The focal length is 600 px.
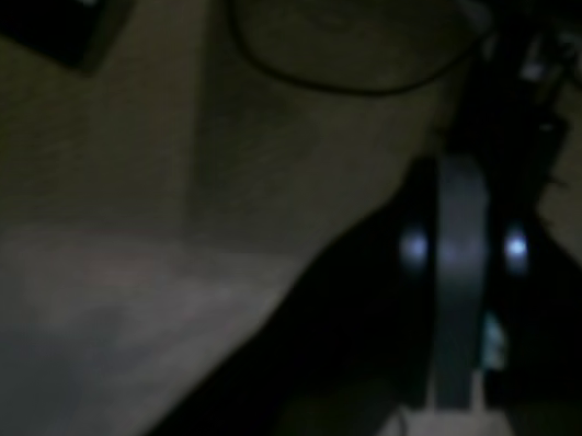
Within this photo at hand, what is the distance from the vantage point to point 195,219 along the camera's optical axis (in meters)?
0.816

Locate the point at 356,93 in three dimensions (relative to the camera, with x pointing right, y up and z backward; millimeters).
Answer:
(81, 150, -725)

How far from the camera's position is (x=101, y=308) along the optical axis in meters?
0.883

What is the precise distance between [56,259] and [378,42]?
1.619 ft

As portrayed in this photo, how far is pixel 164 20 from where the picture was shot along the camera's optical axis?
716mm

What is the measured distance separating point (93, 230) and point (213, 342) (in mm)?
217

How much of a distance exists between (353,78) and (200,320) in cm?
39.9

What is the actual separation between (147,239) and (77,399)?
0.947ft

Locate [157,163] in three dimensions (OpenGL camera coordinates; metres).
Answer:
(-0.152, 0.065, -0.788)

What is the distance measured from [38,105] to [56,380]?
39.7 centimetres

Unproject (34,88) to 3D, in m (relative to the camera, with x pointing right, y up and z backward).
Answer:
(-0.275, 0.145, -0.764)

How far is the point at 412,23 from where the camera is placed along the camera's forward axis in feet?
2.245

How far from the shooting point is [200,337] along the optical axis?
89.3cm

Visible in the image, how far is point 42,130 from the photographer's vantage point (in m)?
0.785

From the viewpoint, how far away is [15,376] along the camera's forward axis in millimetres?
941

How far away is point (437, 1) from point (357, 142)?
19.4 cm

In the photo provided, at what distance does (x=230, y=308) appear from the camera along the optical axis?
2.850ft

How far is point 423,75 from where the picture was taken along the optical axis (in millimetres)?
706
